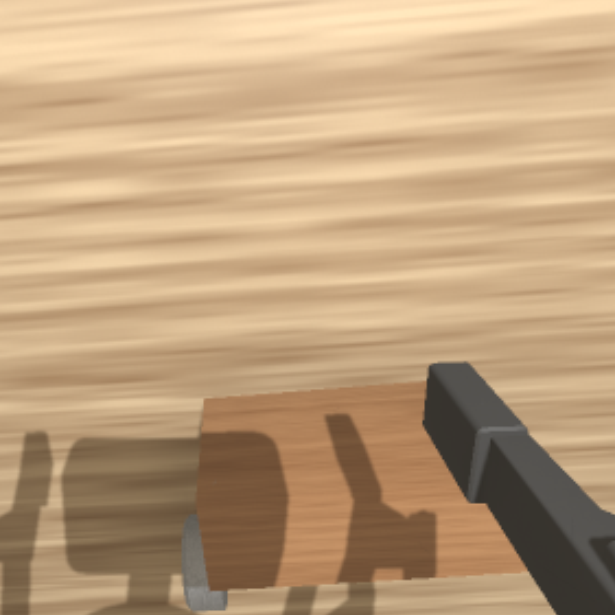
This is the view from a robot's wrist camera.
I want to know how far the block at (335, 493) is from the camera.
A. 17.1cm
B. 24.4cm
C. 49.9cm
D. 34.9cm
A. 17.1cm
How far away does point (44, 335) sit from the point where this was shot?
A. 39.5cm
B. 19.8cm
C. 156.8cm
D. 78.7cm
B. 19.8cm
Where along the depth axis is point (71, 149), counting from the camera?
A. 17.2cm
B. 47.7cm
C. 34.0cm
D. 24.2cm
A. 17.2cm
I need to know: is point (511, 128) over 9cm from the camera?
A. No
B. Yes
B. Yes
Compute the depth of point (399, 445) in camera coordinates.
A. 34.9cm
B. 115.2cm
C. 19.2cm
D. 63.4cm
C. 19.2cm
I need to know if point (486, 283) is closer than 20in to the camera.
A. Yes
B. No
A. Yes
